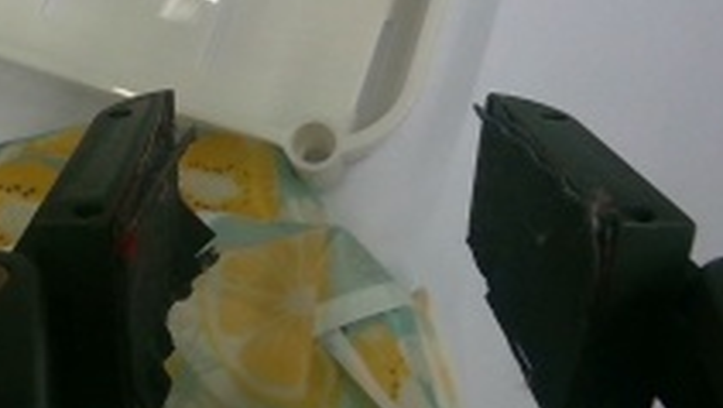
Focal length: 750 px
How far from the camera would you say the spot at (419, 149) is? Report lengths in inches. 9.8
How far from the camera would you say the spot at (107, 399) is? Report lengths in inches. 3.1
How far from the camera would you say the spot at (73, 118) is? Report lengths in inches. 9.7
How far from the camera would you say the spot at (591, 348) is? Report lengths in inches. 3.2
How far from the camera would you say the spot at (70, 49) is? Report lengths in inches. 9.8
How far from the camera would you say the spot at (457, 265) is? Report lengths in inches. 9.6
